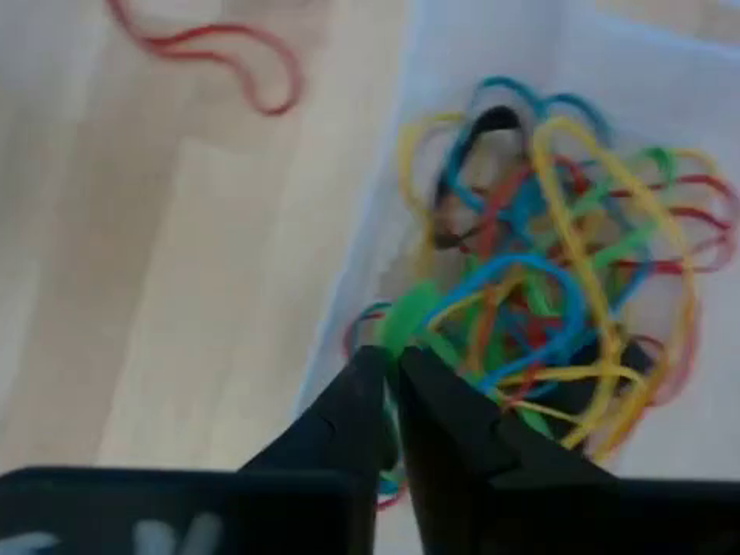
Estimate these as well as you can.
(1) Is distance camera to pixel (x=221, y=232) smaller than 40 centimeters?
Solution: yes
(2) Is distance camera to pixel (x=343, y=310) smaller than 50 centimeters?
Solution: yes
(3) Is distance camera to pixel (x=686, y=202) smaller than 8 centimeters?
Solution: no
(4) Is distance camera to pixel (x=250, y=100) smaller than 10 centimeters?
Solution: no
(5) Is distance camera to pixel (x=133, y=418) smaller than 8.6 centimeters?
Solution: no
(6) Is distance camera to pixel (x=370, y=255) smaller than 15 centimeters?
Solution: no
